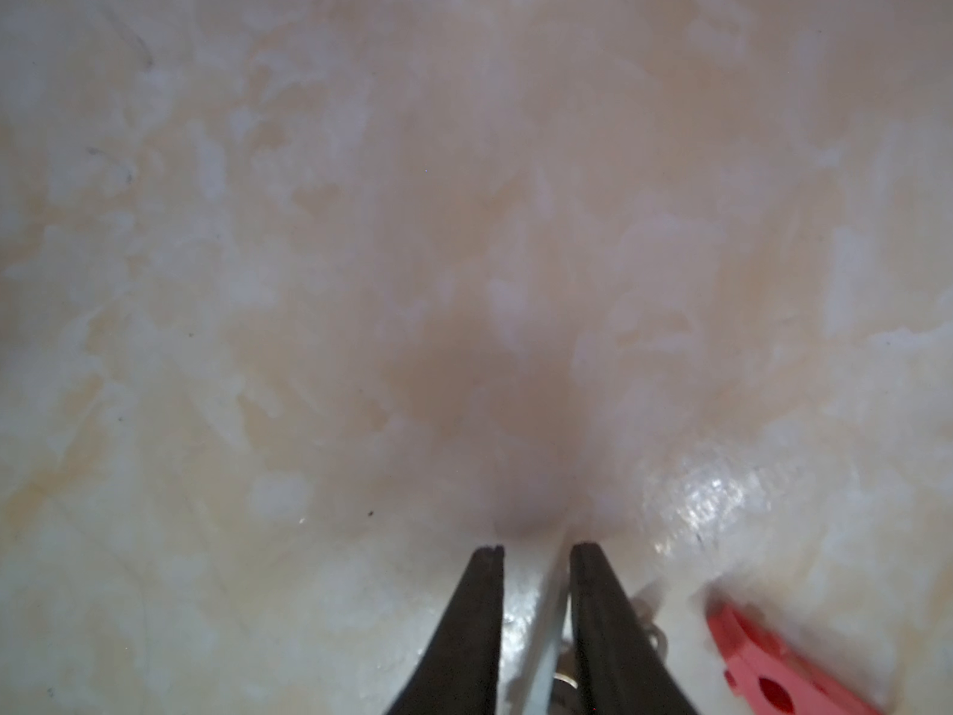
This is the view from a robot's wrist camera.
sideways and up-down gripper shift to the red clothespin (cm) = 5.1 to the right; 1.9 down
